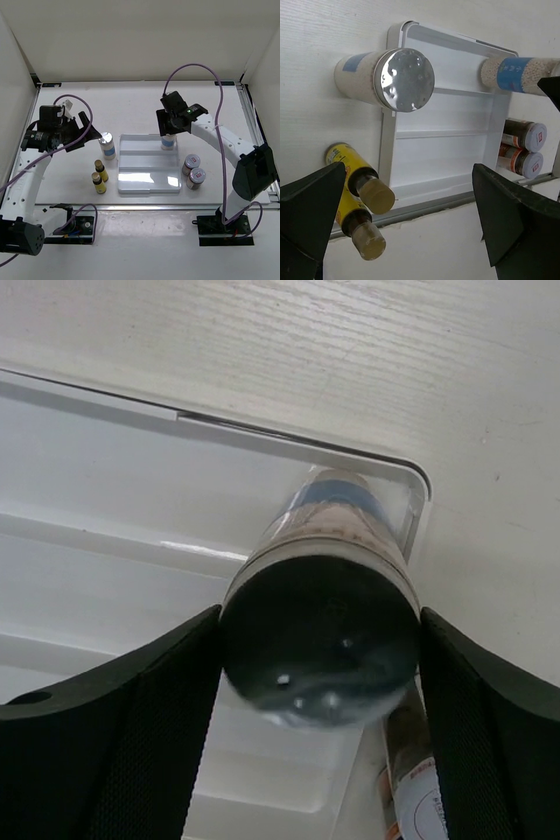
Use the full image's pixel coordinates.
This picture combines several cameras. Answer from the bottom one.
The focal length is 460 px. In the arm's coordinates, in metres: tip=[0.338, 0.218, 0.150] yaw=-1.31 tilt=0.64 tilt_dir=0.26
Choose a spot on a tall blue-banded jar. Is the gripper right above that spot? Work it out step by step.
Tall blue-banded jar: pixel (337, 514)
Where the gripper would land: (320, 617)
Gap right in the picture: about 0.005 m
Gap up in the picture: about 0.031 m
Picture right, in the arm's axes = (cos(yaw), sin(yaw)) = (cos(-1.31), sin(-1.31)) = (0.258, -0.966)
Picture up, in the arm's axes = (-sin(yaw), cos(yaw)) = (0.966, 0.258)
Move = gap right * picture right + gap up * picture up = 0.005 * (0.258, -0.966) + 0.031 * (0.966, 0.258) = (0.031, 0.003) m
Goal = tip + move = (0.338, 0.218) + (0.031, 0.003) = (0.369, 0.221) m
Distance to move = sqrt(0.031^2 + 0.003^2) = 0.031 m
Lined up (within 0.02 m)? 0.031 >= 0.02, so no
